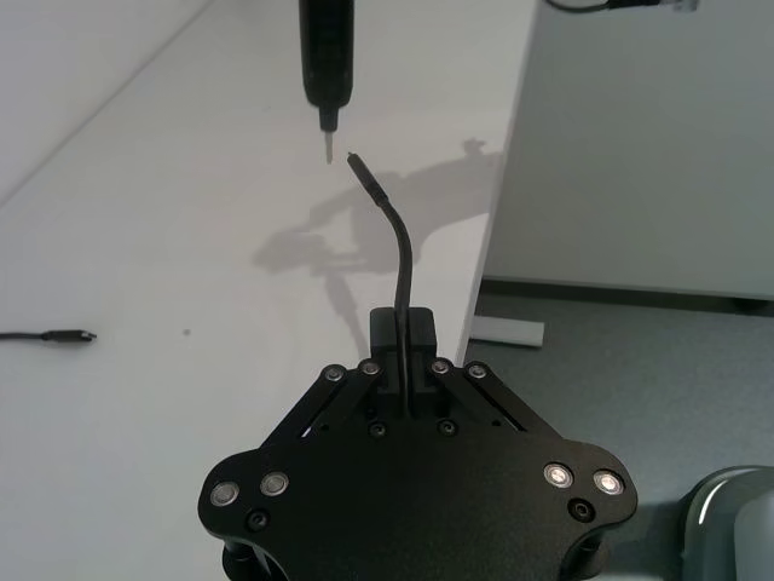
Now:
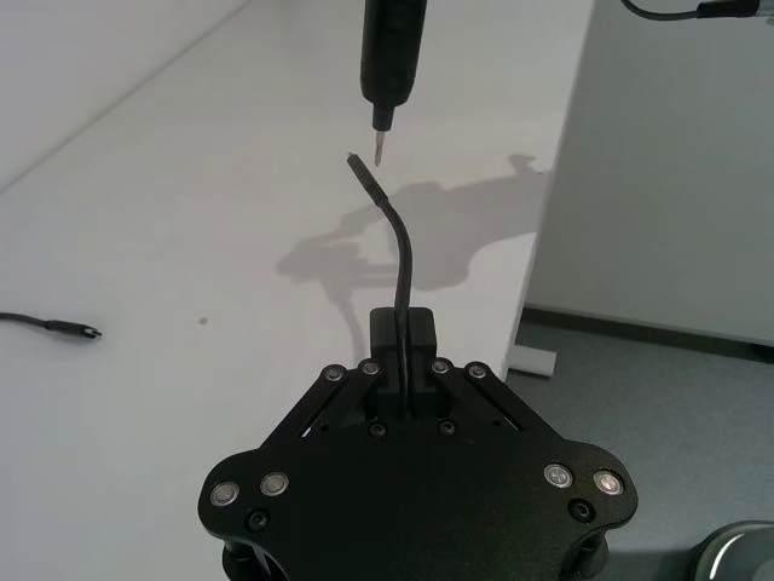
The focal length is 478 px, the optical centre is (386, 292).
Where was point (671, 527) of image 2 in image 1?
[663, 479]
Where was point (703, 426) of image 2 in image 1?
[689, 382]
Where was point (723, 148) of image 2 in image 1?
[686, 110]
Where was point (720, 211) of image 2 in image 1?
[689, 172]
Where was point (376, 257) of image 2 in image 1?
[341, 246]
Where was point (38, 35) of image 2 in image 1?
[4, 57]
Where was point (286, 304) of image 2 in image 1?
[262, 297]
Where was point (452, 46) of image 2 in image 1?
[408, 36]
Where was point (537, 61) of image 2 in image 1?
[488, 45]
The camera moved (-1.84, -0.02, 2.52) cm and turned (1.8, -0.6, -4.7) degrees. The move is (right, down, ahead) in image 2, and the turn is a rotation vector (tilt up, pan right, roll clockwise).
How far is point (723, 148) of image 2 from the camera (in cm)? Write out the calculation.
Match in image 1: (686, 110)
Lens distortion: small
Corrected for the turn = (686, 110) rotated by (-1.8, 0.6, 4.7) degrees = (703, 151)
Disparity in x = 703 − 723 = -20 px
Pixels from centre = 703 − 386 = 317 px
Depth = (focal length × move right − pixels from centre × move ahead) ÷ disparity = (478 × (-1.84) − 317 × 2.52) ÷ (-20) = (-879.52 − 798.84) ÷ (-20) = -1678.36 ÷ (-20) = 83.9 cm
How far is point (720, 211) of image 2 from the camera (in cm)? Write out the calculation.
Match in image 1: (689, 172)
Lens distortion: small
Corrected for the turn = (689, 172) rotated by (-1.8, 0.6, 4.7) degrees = (702, 212)
Disparity in x = 702 − 720 = -18 px
Pixels from centre = 702 − 386 = 316 px
Depth = (focal length × move right − pixels from centre × move ahead) ÷ disparity = (478 × (-1.84) − 316 × 2.52) ÷ (-18) = (-879.52 − 796.32) ÷ (-18) = -1675.84 ÷ (-18) = 93.1 cm
